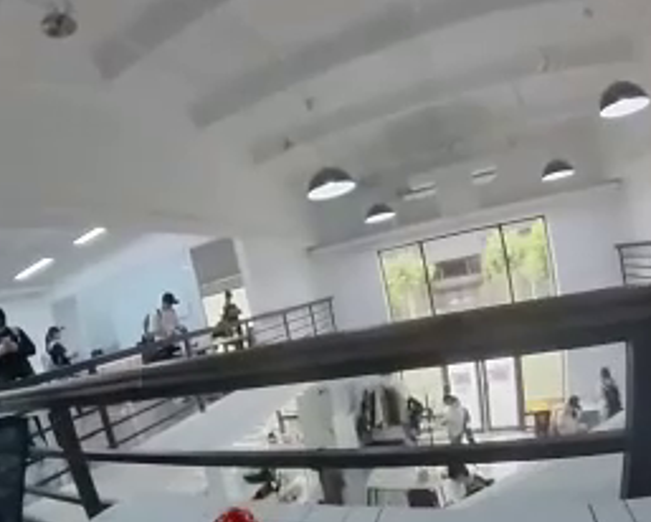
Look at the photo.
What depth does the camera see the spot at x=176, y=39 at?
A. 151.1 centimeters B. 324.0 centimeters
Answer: B
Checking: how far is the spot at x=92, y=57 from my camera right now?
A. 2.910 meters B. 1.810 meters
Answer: A
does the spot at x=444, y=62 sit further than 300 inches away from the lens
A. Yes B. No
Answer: B
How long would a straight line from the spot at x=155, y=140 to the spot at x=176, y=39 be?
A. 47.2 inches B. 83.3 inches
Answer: A
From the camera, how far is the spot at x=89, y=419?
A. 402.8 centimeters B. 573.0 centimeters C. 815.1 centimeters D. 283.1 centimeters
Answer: D
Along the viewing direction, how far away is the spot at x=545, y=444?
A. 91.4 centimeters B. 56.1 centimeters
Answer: B
